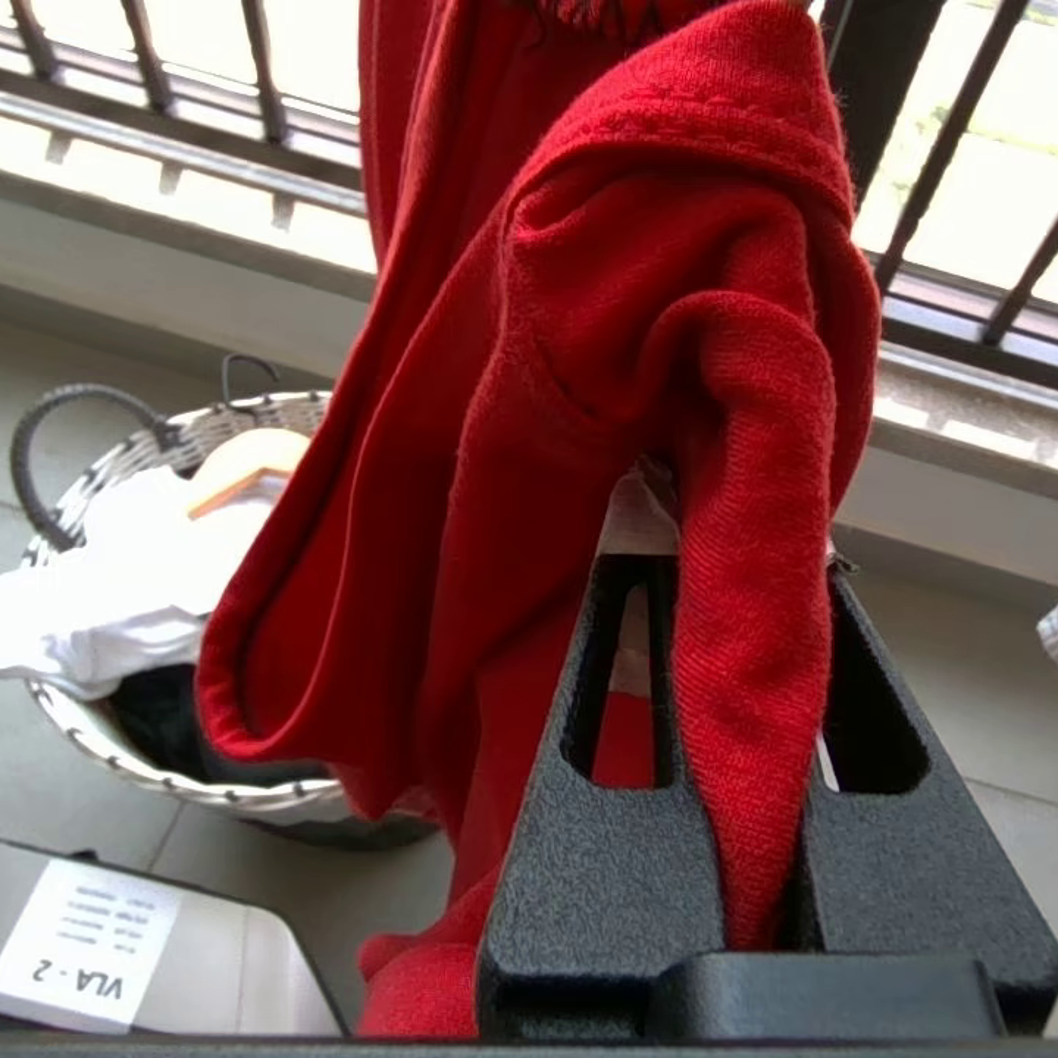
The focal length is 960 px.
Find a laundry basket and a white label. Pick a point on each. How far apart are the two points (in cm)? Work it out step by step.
Laundry basket: pixel (300, 805), depth ≈ 66.7 cm
White label: pixel (77, 960), depth ≈ 64.6 cm
Offset in the image plane ≈ 17.8 cm
Depth offset = 66.7 - 64.6 = 2.1 cm
Straight-line distance = √(offset in the image plane² + depth offset²) = √(17.8² + 2.1²) = 17.9 cm
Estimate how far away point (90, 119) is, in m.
1.019
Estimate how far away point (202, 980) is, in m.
0.653
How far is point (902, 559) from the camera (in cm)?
116.2
